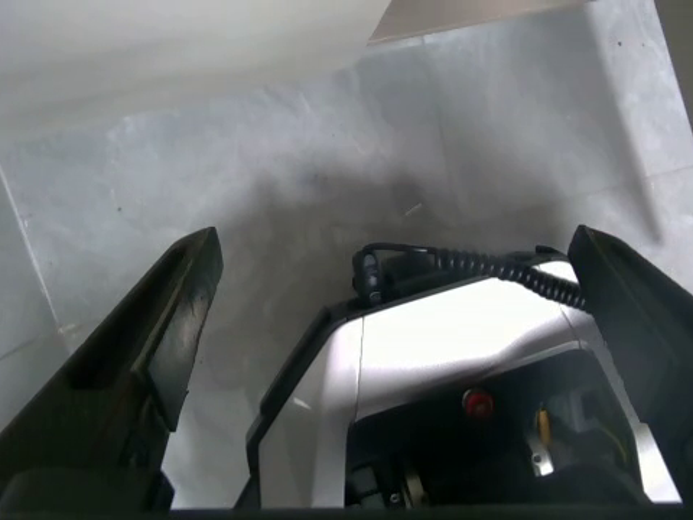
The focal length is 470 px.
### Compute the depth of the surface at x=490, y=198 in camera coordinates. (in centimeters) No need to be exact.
The depth is 69 centimeters.

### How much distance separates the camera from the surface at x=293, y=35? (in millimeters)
The surface at x=293, y=35 sits about 340 millimeters away.

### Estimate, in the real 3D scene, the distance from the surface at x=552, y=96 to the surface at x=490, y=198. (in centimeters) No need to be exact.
About 17 centimeters apart.

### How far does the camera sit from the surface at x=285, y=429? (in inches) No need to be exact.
18 inches.

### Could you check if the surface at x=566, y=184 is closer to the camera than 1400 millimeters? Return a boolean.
True

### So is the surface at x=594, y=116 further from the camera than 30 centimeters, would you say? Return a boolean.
True

